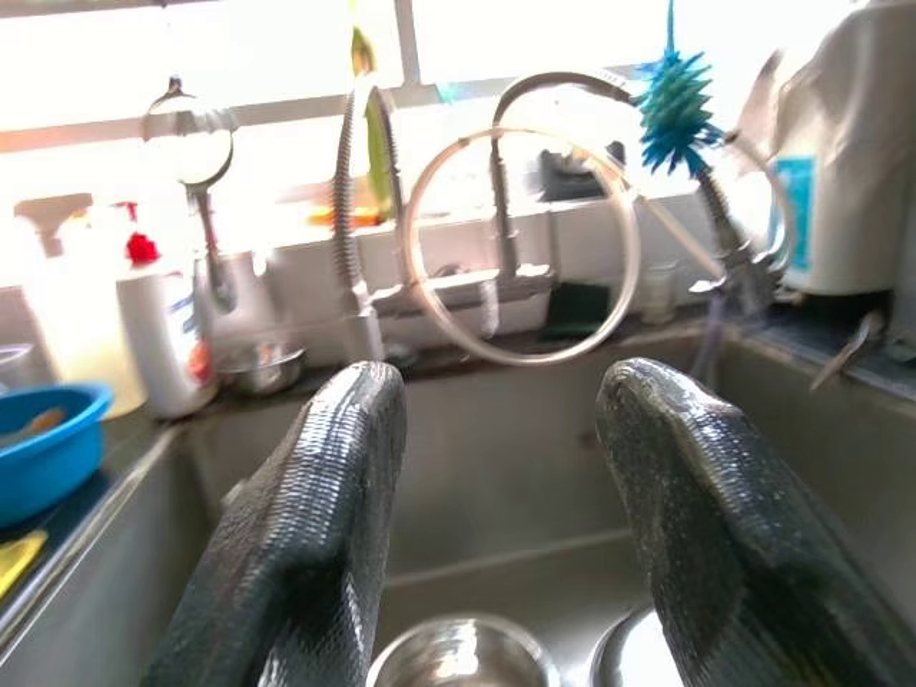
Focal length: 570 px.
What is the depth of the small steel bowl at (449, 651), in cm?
46.8
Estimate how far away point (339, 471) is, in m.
0.063
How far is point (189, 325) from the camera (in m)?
0.514
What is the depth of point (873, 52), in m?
0.445
